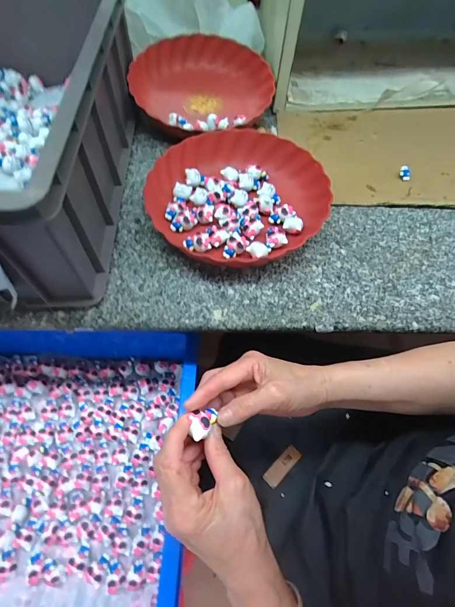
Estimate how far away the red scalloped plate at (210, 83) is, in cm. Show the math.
Opposite edges: (129, 89), (274, 77)
True span ~ 26.8 cm
Span in the image = sqrt((274 - 129)**2 + (89 - 77)**2) = 145 px
Focal length ~ 330 px
Depth = focal length * true span / span in the image = 330 * 26.8 / 145 = 61.0 cm
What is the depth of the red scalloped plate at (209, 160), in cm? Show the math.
Opposite edges: (143, 198), (332, 198)
True span ~ 26.6 cm
Span in the image = 332 - 143 = 189 px
Depth = focal length * true span / span in the image = 330 * 26.6 / 189 = 46.4 cm
